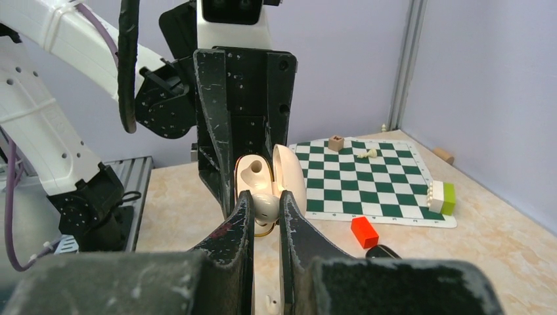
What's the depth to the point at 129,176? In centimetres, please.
67.3 centimetres.
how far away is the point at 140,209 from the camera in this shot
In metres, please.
0.573 metres.
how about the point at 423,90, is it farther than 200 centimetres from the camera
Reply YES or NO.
NO.
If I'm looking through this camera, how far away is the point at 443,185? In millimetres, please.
560 millimetres.
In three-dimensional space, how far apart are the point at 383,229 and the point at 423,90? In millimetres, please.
458 millimetres.
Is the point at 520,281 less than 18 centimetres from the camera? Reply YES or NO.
NO.
